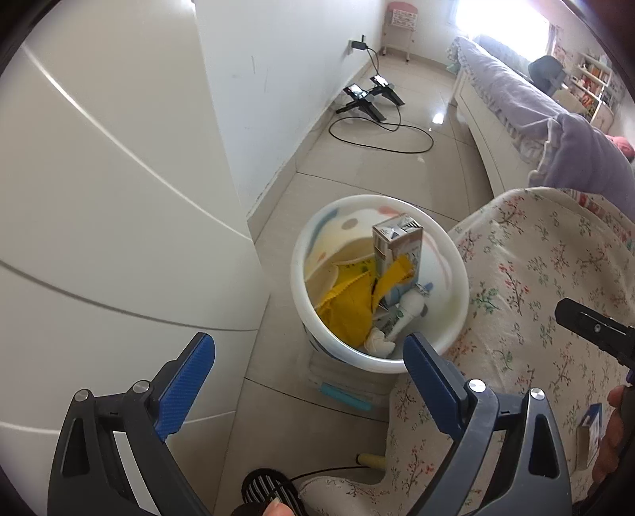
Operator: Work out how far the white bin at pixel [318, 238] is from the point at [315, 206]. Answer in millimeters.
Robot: 427 millimetres
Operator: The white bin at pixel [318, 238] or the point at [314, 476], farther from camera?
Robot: The point at [314, 476]
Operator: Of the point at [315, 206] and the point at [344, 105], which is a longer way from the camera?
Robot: The point at [344, 105]
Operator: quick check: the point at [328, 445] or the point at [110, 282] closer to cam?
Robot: The point at [110, 282]
